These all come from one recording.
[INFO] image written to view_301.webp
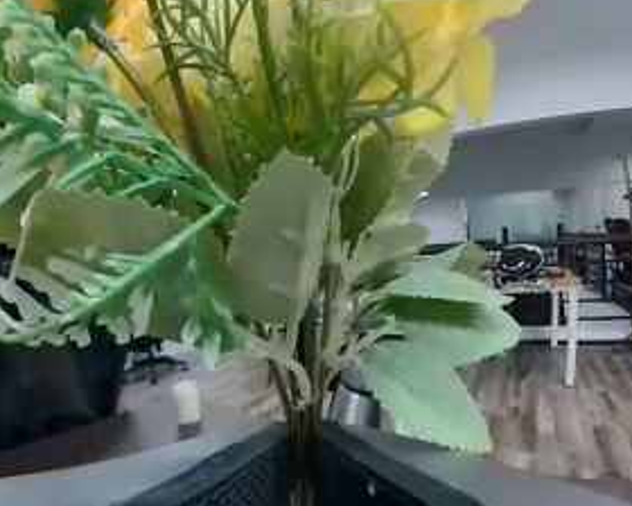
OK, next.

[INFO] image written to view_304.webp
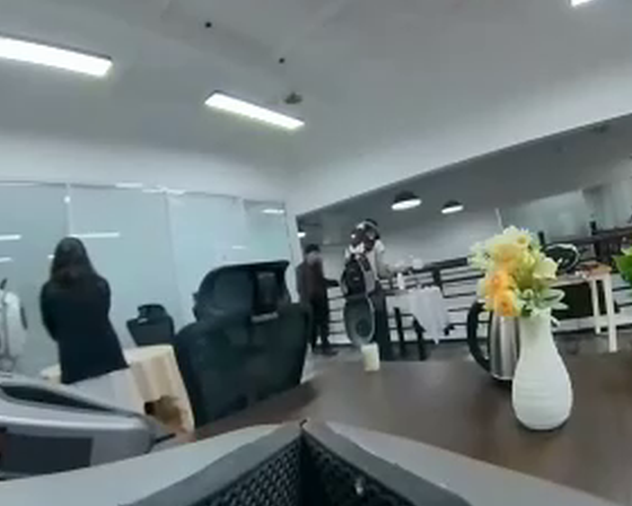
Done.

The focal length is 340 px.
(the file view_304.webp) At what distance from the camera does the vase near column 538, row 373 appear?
It's about 0.49 m away.
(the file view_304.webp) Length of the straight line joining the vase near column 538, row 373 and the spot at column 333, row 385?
Somewhere around 0.62 m.
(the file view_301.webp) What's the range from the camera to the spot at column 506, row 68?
It's roughly 2.81 m from the lens.
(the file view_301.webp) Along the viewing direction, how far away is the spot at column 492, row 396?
2.04 m or so.
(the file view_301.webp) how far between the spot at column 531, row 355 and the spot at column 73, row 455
Close to 3.16 m.
